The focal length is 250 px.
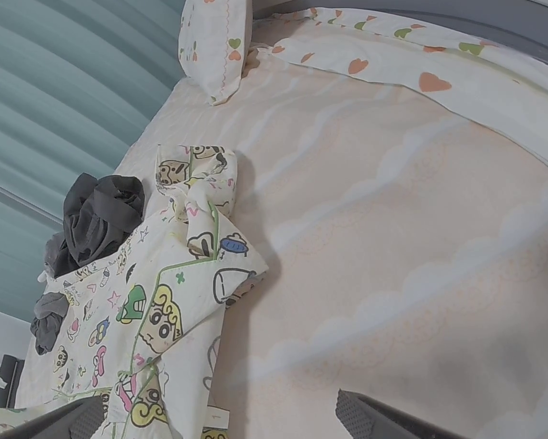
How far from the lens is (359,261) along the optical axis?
0.144m

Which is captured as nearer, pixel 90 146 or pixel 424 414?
pixel 424 414

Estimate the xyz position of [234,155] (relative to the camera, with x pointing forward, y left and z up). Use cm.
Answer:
(26.9, 4.1, 6.9)

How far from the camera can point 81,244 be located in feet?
1.154

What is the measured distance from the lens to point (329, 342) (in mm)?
126

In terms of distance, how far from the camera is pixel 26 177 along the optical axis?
112.1cm

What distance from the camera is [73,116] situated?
110.4 centimetres

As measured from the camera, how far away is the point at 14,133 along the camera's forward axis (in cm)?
96.4

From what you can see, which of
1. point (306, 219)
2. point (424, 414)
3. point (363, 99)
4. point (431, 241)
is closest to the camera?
point (424, 414)

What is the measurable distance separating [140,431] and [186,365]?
5.3 centimetres

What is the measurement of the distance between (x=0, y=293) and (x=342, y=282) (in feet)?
9.835

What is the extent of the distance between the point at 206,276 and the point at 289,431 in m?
0.104

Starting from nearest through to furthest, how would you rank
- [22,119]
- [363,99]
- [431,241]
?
1. [431,241]
2. [363,99]
3. [22,119]

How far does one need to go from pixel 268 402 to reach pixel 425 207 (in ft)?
0.464

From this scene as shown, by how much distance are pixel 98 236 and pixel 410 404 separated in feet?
1.508

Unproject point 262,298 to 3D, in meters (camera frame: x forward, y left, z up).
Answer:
(0.165, 0.007, -0.053)

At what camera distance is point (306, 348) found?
0.426 feet

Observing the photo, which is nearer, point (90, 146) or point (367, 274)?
point (367, 274)

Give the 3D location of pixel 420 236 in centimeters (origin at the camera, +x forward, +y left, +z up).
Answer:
(13.1, -8.0, -0.6)

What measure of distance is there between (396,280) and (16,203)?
2072mm

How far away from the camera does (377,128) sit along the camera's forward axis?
18.4cm

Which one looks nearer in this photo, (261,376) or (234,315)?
(261,376)

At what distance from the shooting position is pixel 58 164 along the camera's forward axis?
3.911ft
